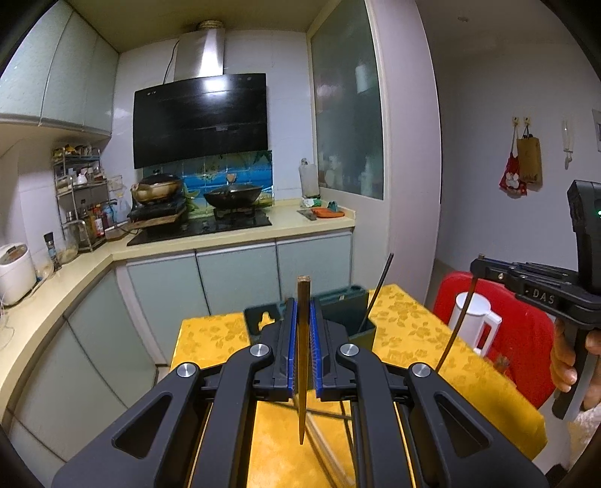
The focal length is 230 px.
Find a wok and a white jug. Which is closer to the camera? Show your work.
Wok: pixel (236, 195), depth: about 105.7 cm
White jug: pixel (479, 314), depth: about 52.8 cm
Depths: 52.8 < 105.7
Closer to the camera: white jug
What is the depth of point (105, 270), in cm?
75.2
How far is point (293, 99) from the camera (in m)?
1.33
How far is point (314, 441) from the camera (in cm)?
26.4
